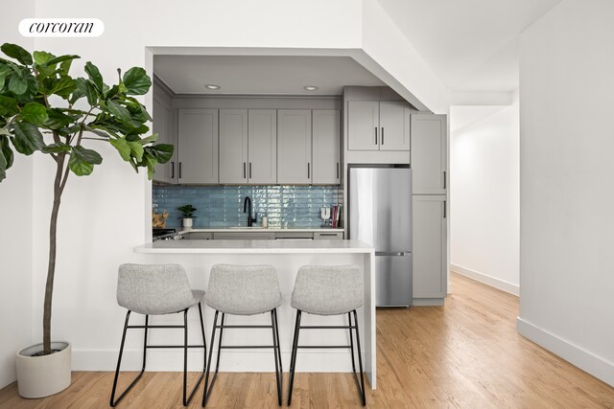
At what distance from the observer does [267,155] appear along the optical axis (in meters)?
5.18

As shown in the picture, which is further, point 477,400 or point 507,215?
point 507,215

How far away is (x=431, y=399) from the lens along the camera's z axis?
2.44 metres

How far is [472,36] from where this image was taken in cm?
368

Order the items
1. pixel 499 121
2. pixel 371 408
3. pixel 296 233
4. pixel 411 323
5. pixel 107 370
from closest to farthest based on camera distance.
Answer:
1. pixel 371 408
2. pixel 107 370
3. pixel 411 323
4. pixel 296 233
5. pixel 499 121

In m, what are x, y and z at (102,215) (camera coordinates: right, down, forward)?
(-1.50, 0.08, 2.91)

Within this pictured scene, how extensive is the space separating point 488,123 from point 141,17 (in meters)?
5.25

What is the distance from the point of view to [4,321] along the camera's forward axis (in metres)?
2.60

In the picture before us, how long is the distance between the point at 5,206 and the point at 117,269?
2.66 ft

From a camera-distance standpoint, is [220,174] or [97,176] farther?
[220,174]

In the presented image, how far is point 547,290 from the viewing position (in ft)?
10.8

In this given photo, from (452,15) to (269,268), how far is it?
2596 millimetres

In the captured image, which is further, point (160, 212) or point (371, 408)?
point (160, 212)

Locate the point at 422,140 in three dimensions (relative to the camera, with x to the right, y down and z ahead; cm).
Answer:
(138, -77, 476)

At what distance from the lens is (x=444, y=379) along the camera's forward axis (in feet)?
8.96

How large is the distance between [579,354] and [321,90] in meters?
3.72

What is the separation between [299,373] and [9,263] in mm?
2101

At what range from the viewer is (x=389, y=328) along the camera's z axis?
3.89 metres

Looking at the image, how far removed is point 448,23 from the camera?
3438 millimetres

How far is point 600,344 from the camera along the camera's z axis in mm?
2732

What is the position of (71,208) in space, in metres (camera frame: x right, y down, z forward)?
(-1.72, 0.03, 2.91)

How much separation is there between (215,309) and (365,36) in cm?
224

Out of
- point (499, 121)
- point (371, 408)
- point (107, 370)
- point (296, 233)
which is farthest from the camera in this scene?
point (499, 121)
